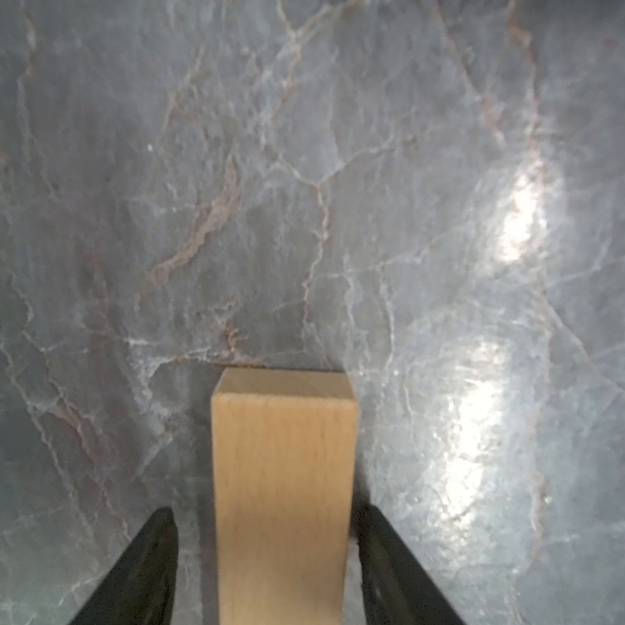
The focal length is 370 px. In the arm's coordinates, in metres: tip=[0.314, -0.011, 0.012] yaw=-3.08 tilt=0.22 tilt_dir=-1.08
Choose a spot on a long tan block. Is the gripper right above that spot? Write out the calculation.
Long tan block: pixel (284, 416)
Spot straight below the gripper: (271, 537)
Error right in the picture ≈ 0.003 m
Error up in the picture ≈ 0.037 m
Picture right, in the arm's axes = (cos(yaw), sin(yaw)) = (cos(-3.08), sin(-3.08)) = (-0.998, -0.062)
Picture up, in the arm's axes = (-sin(yaw), cos(yaw)) = (0.062, -0.998)
Move = error right * picture right + error up * picture up = 0.003 * (-0.998, -0.062) + 0.037 * (0.062, -0.998) = (-0.001, -0.037) m
New position = tip + move = (0.314, -0.011) + (-0.001, -0.037) = (0.313, -0.048) m
Distance to move = sqrt((-0.001)^2 + (-0.037)^2) = 0.037 m
Lined up (within 0.02 m)? 0.037 >= 0.02, so no
